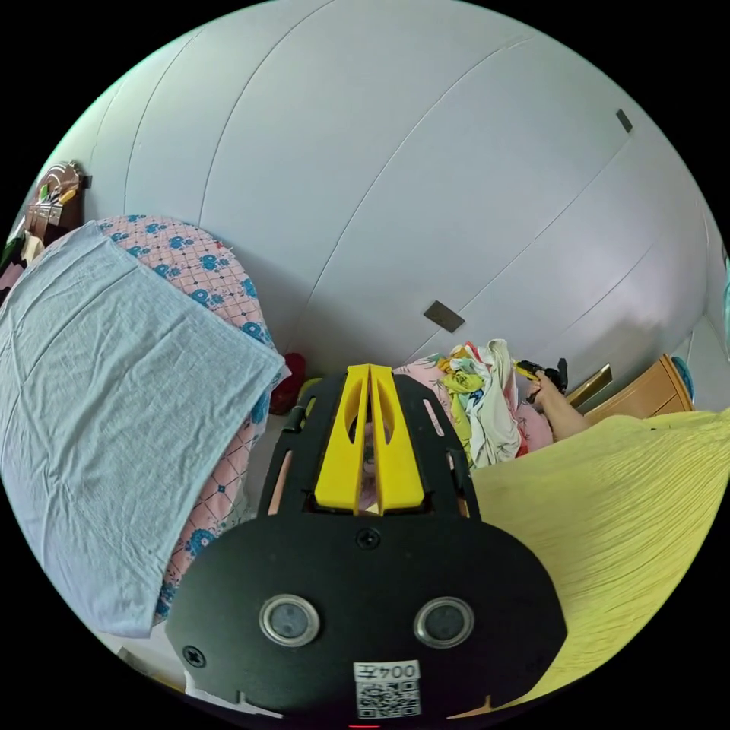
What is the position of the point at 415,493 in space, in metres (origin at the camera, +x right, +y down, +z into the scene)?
(0.016, 0.041, 0.063)

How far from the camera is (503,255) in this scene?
70.0 cm

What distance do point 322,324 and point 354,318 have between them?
173mm

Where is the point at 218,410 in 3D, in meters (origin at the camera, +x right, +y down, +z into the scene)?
(-0.315, 0.082, 0.385)

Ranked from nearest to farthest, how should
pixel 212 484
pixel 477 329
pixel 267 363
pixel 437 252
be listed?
pixel 212 484 < pixel 267 363 < pixel 437 252 < pixel 477 329

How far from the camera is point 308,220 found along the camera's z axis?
66.6cm

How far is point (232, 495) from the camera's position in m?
0.314

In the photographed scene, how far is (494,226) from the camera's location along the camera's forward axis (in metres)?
0.616

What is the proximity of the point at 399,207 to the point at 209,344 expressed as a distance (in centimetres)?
73.8

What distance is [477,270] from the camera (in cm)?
78.1

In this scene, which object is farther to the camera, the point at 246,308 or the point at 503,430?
the point at 503,430

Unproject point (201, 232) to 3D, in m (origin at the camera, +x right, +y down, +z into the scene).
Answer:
(-0.723, -0.606, 0.645)

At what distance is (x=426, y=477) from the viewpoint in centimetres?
6.7

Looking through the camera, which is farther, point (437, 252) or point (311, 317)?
point (311, 317)

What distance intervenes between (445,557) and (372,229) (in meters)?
0.870

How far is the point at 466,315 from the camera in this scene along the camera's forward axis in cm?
97.0

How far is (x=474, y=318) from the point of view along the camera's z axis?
980 mm

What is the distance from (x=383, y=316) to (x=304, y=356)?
56.3cm

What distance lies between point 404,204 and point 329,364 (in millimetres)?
984

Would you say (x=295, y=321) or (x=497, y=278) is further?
(x=295, y=321)

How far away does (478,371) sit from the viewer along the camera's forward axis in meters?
0.841

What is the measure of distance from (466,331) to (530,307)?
365 millimetres

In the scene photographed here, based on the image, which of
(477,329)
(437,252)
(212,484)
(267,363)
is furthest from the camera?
(477,329)
